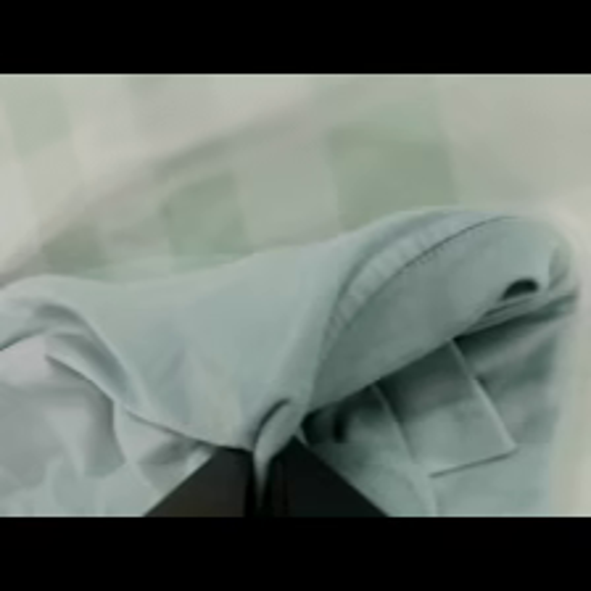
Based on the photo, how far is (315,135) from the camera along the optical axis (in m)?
0.208

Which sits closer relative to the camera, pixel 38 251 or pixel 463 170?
pixel 463 170

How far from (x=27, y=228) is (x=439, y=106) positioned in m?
0.201

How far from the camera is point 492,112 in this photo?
0.583 ft

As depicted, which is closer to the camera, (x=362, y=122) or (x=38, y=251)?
(x=362, y=122)

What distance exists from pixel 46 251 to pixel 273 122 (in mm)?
138

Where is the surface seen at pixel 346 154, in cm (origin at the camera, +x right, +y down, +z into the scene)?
(3.0, -5.9, 20.3)

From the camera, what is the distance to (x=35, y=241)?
0.294 m

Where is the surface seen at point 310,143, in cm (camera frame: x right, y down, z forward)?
(1.8, -6.4, 20.9)

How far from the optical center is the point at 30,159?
28.4 cm

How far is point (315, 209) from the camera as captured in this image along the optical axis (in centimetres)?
21.4

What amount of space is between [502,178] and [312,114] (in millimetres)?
67

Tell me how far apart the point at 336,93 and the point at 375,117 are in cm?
1.6

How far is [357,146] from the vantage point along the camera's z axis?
201mm

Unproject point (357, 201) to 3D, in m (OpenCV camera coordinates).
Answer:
(0.034, -0.043, 0.205)

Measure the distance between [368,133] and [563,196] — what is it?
63 millimetres

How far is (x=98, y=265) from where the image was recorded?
27.7 cm

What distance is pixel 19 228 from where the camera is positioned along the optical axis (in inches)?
11.69

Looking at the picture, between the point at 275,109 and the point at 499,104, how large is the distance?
0.075 metres

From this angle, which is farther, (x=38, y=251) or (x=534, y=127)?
(x=38, y=251)

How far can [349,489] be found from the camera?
14.5cm
